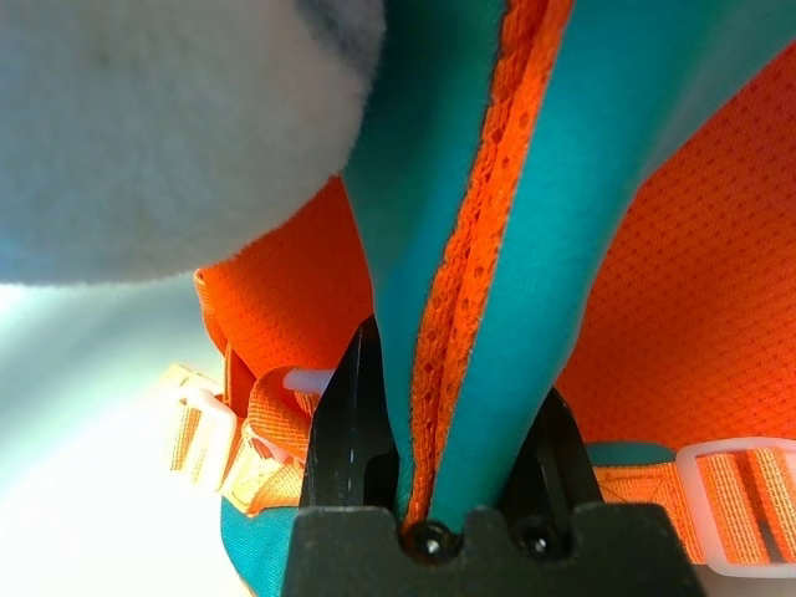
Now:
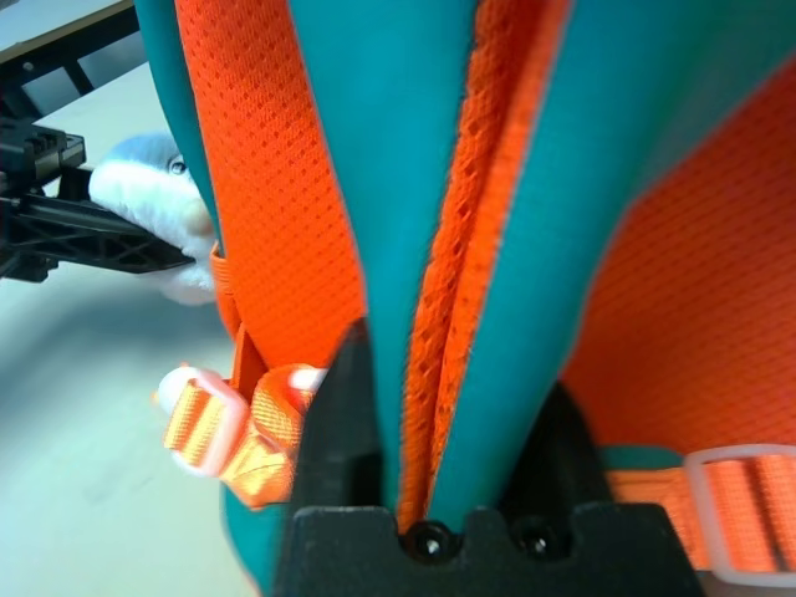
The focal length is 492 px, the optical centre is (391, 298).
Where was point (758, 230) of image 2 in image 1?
[755, 228]
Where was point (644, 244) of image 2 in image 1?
[643, 242]
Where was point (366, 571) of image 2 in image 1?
on the gripper
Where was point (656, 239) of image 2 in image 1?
[654, 237]
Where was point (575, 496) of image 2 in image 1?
on the gripper
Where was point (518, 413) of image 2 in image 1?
on the gripper
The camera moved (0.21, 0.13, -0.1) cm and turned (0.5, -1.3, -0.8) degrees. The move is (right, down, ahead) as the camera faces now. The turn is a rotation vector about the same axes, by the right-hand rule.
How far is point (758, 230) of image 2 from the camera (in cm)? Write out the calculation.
Match in image 1: (755, 228)
Lens distortion: small
With the camera's turn undone = (755, 228) rotated by (-0.5, 1.3, 0.8) degrees = (773, 236)
Parallax in x = 773 - 758 = 15 px
Pixels from centre = 773 - 391 = 382 px
Depth = (focal length * move right - pixels from centre * move ahead) / parallax = (492 * 0.21 - 382 * (-0.1)) / 15 = (103.32 - (-38.2)) / 15 = 141.52 / 15 = 9.4 cm
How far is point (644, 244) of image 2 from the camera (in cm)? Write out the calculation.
Match in image 1: (643, 242)
Lens distortion: small
With the camera's turn undone = (643, 242) rotated by (-0.5, 1.3, 0.8) degrees = (658, 249)
Parallax in x = 658 - 644 = 14 px
Pixels from centre = 658 - 391 = 267 px
Depth = (focal length * move right - pixels from centre * move ahead) / parallax = (492 * 0.21 - 267 * (-0.1)) / 14 = (103.32 - (-26.7)) / 14 = 130.02 / 14 = 9.3 cm
